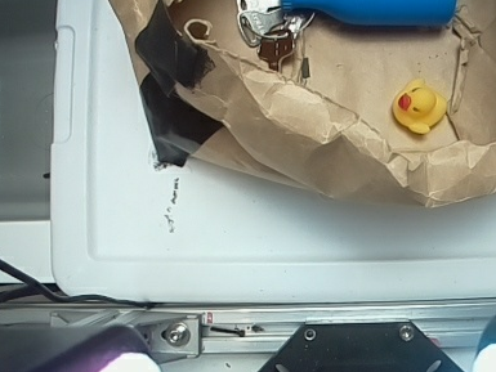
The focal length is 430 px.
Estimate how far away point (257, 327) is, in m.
0.276
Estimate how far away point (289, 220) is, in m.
0.279
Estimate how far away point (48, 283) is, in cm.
28.3
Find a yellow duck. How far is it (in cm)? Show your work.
Pixel: (419, 107)
Opposite edges: (403, 124), (433, 91)
Size in pixels = √((433 − 403)² + (124 − 91)²) = 45 px
Actual size ≈ 2.7 cm
Distance = focal length × actual size / size in pixels = 430 × 2.7 / 45 = 25.8 cm
